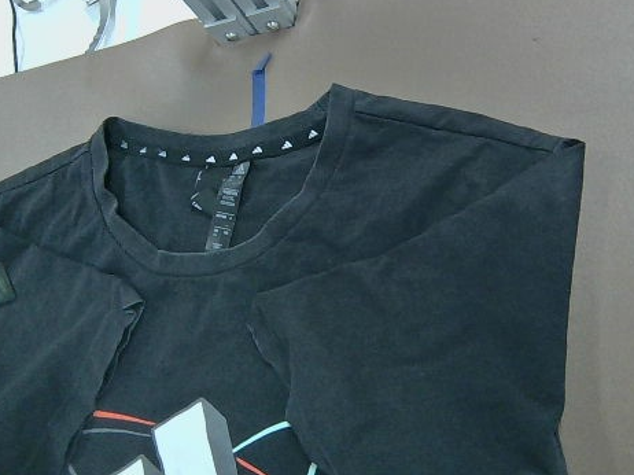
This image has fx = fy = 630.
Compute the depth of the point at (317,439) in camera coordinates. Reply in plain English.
It's roughly 31.9 centimeters from the lens.
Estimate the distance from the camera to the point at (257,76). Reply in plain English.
Around 44.8 centimeters.
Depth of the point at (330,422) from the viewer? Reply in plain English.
Roughly 31.6 centimeters from the viewpoint.
